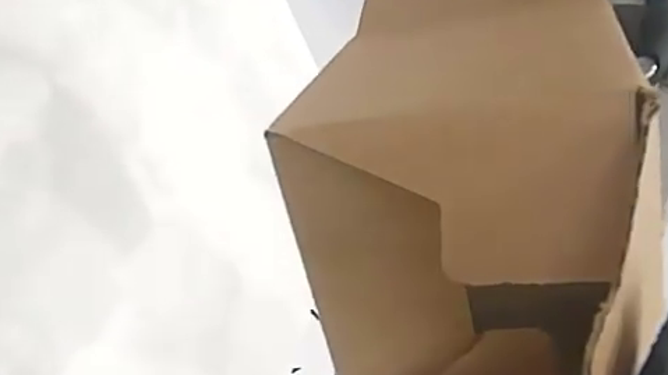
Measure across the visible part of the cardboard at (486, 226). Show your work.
Real span: about 7.9 cm
Endpoints: (305, 268), (661, 187)
Apparent span = sqrt((661 - 305)^2 + (268 - 187)^2) = 365 px
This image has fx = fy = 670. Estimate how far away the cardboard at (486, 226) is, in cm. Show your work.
Distance = focal length * real span / apparent span = 670 * 7.9 / 365 = 14.5 cm
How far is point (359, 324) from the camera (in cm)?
16.9
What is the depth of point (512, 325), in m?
0.16
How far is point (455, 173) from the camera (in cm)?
13.6
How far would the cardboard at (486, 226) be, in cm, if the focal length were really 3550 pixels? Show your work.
Distance = focal length * real span / apparent span = 3550 * 7.9 / 365 = 76.8 cm
